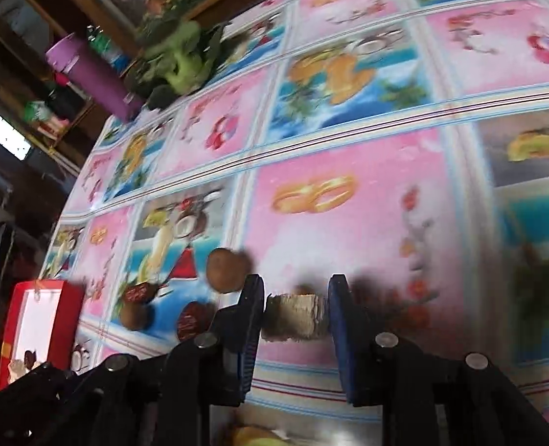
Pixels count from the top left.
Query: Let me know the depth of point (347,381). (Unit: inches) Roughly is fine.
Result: 3in
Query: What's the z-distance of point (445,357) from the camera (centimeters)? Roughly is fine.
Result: 10cm
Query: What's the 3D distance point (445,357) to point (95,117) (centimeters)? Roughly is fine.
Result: 174cm
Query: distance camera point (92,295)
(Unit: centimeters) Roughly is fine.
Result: 27cm
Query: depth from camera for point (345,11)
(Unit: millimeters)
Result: 263mm
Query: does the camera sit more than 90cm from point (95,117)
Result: yes
